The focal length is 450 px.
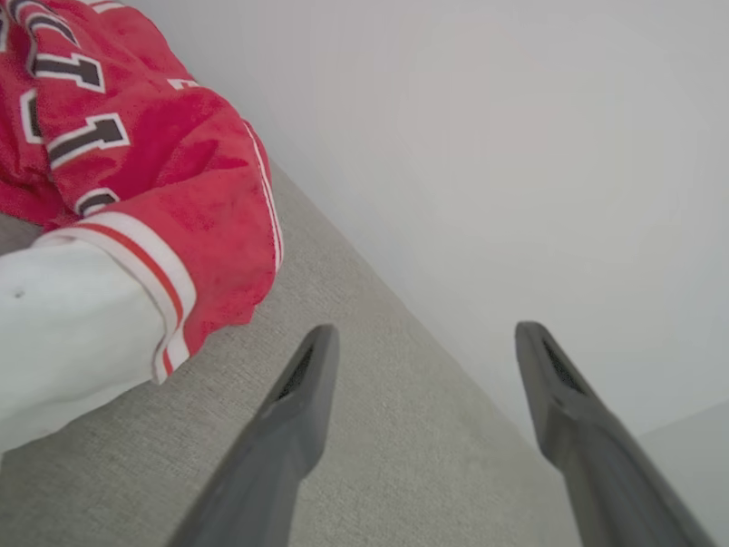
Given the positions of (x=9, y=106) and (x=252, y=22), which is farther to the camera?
(x=252, y=22)

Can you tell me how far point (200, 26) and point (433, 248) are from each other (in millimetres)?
362

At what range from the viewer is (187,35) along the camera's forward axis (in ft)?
1.638

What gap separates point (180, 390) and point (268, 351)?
60 millimetres

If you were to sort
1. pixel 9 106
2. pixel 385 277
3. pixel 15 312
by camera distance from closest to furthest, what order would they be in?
pixel 15 312 < pixel 9 106 < pixel 385 277

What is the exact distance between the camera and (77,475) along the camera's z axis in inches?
6.85

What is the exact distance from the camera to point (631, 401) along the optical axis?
702 mm

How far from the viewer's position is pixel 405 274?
620 millimetres

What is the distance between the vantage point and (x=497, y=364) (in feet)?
2.263

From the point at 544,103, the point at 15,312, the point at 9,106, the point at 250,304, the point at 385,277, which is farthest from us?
the point at 385,277

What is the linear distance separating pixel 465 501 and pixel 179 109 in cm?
31.5

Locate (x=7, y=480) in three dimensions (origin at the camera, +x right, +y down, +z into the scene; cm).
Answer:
(-11.7, 6.8, 16.0)

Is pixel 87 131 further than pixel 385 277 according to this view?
No

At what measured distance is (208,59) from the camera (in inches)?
20.01

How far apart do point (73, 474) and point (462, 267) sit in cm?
49.8

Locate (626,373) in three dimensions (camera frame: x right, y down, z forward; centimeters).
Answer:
(41.9, 16.2, 67.1)

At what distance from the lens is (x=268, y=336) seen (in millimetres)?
278

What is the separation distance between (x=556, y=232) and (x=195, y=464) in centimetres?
49.8

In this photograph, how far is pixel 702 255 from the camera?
21.57 inches

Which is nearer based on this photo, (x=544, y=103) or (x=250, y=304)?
(x=250, y=304)

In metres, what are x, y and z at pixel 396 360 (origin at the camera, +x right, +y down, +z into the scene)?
(0.027, 0.071, 0.369)

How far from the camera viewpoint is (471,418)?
0.405 m

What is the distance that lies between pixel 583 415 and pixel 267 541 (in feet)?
0.173
